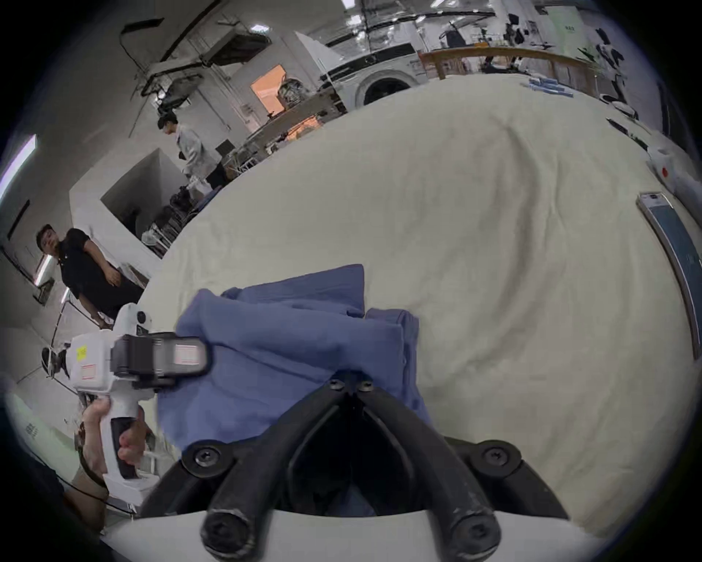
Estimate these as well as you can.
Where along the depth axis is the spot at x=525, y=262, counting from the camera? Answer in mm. roughly 97 mm
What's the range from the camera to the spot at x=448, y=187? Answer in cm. roughly 16.2 cm
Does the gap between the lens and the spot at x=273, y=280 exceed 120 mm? yes
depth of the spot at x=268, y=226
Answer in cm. roughly 29.1 cm
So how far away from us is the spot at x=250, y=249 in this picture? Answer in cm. roughly 27.7 cm
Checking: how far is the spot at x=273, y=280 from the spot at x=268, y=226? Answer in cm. roughly 12.7 cm
